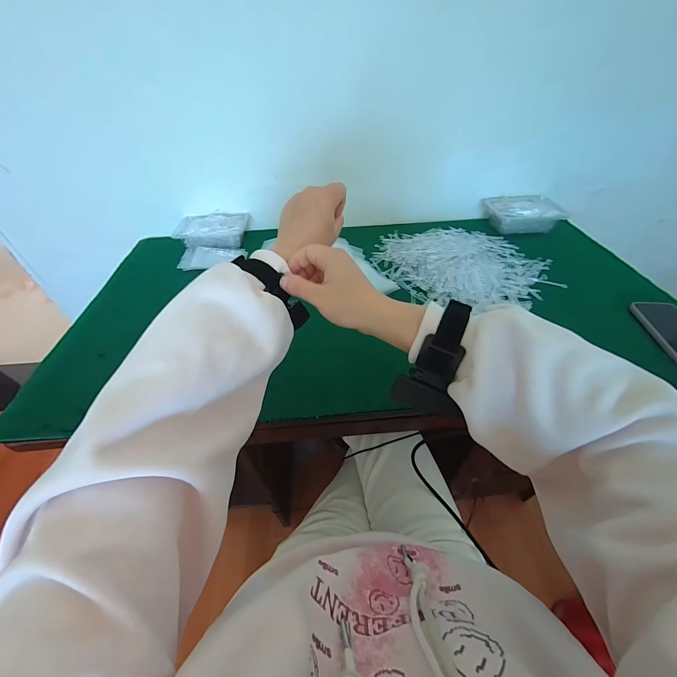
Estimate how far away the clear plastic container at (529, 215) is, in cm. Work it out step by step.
Edges: (485, 217), (565, 212)
Actual size ≈ 22.0 cm
Size in pixels = √((565 - 485)² + (217 - 212)²) = 80 px
Focal length ≈ 300 px
Depth = focal length · actual size / size in pixels = 300 · 22.0 / 80 = 82.5 cm
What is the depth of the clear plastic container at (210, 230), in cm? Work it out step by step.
Edges: (175, 229), (244, 231)
Actual size ≈ 18.5 cm
Size in pixels = √((244 - 175)² + (231 - 229)²) = 69 px
Depth = focal length · actual size / size in pixels = 300 · 18.5 / 69 = 80.4 cm
